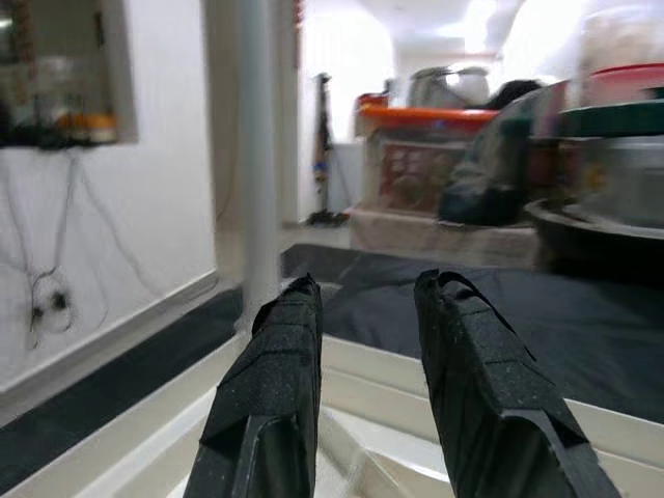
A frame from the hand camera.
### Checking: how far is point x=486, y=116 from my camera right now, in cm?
From the viewpoint of this photo, point x=486, y=116 is 102.1 cm away.

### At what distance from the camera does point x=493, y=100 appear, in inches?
Point x=493, y=100 sits 44.6 in from the camera.

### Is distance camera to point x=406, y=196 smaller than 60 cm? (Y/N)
N

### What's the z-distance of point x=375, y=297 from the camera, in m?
Seen from the camera, point x=375, y=297 lies at a depth of 0.593 m.

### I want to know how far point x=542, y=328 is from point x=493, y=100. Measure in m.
The Euclidean distance from point x=542, y=328 to point x=493, y=100 measures 0.806 m.

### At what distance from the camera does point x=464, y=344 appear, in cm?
The distance from the camera to point x=464, y=344 is 7.1 cm.

